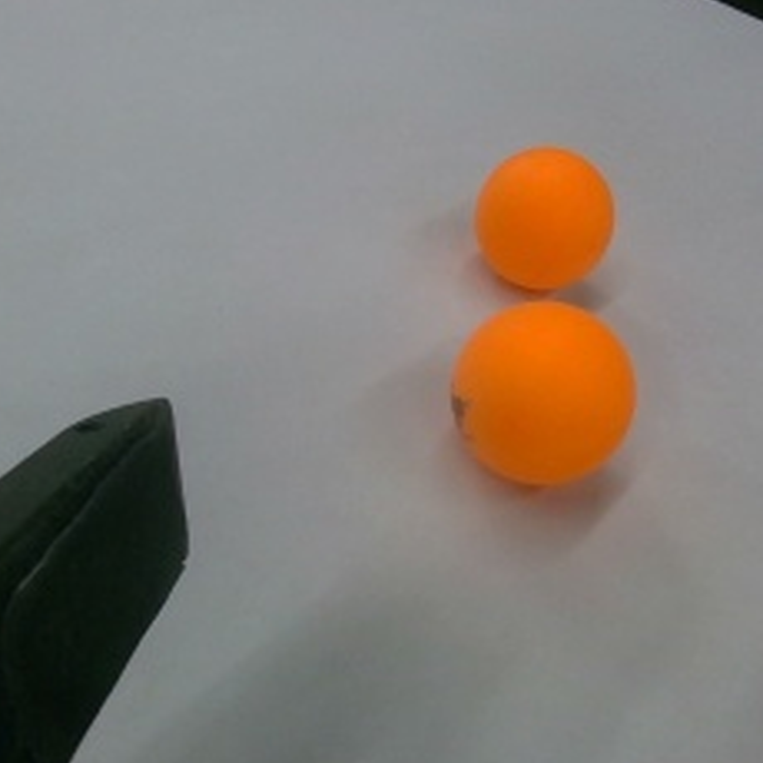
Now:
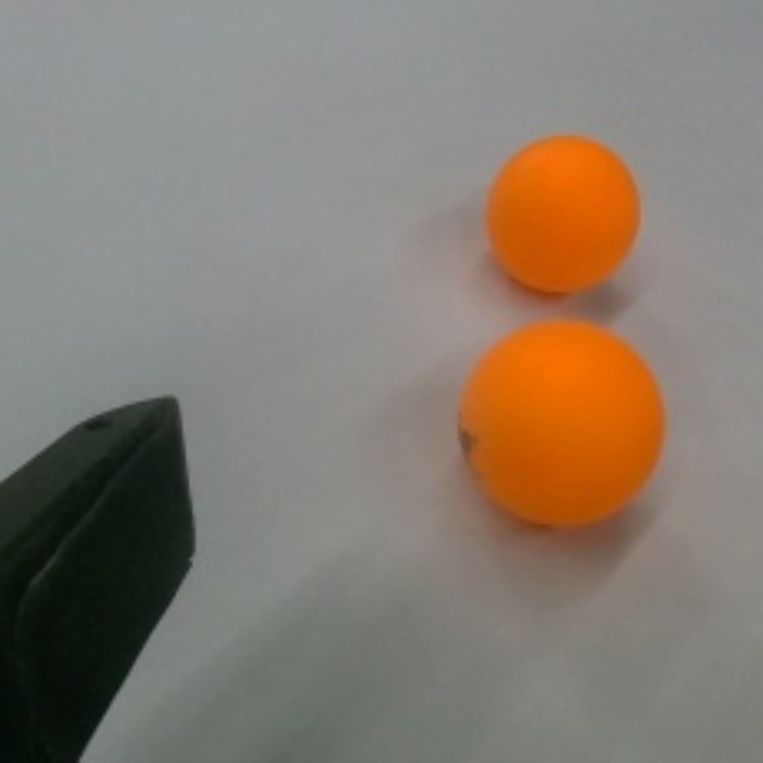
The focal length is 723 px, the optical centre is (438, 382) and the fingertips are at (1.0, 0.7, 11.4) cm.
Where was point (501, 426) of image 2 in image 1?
[490, 393]
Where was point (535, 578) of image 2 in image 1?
[523, 537]
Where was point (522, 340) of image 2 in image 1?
[510, 319]
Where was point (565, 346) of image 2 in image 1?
[549, 325]
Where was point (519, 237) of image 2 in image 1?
[504, 238]
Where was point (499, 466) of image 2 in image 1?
[488, 428]
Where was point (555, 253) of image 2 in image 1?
[538, 251]
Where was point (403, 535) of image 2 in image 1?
[399, 500]
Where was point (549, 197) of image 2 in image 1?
[532, 200]
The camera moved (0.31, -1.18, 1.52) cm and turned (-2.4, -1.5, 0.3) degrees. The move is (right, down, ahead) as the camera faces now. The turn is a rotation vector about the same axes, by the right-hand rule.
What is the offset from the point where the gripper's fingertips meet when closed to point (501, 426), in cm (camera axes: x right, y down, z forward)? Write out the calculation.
Same point in image 1: (490, 393)
Lens distortion: small
Corrected for the turn = (490, 393) rotated by (2.4, 1.5, -0.3) degrees = (509, 362)
Shift in y = 362 − 426 = -64 px
Pixels from centre = 362 − 382 = -20 px
Depth = (focal length × move down − pixels from centre × move ahead) / shift = (723 × (-1.18) − (-20) × 1.52) / (-64) = (-853.14 − (-30.4)) / (-64) = -822.74 / (-64) = 12.9 cm
Right of the camera = (x − centre x) × depth / focal length = (501 − 438) × 12.9 / 723 = 1.1 cm
Down from the camera = (y − centre y) × depth / focal length = (426 − 382) × 12.9 / 723 = 0.8 cm
Offset = (right, down, depth) − fingertips = (1.1, 0.8, 12.9) − (1.0, 0.7, 11.4) = (0.1, 0.1, 1.5) cm
Between the fingers? maybe
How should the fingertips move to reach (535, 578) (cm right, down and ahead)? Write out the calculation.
Same point in image 1: (523, 537)
Lens distortion: small
Corrected for the turn = (523, 537) rotated by (2.4, 1.5, -0.3) degrees = (542, 506)
Shift in y = 506 − 578 = -72 px
Pixels from centre = 506 − 382 = 124 px
Depth = (focal length × move down − pixels from centre × move ahead) / shift = (723 × (-1.18) − 124 × 1.52) / (-72) = (-853.14 − 188.48) / (-72) = -1041.62 / (-72) = 14.5 cm
Right of the camera = (x − centre x) × depth / focal length = (535 − 438) × 14.5 / 723 = 1.9 cm
Down from the camera = (y − centre y) × depth / focal length = (578 − 382) × 14.5 / 723 = 3.9 cm
Offset = (right, down, depth) − fingertips = (1.9, 3.9, 14.5) − (1.0, 0.7, 11.4) = (0.9, 3.2, 3.1) cm
Between the fingers? no
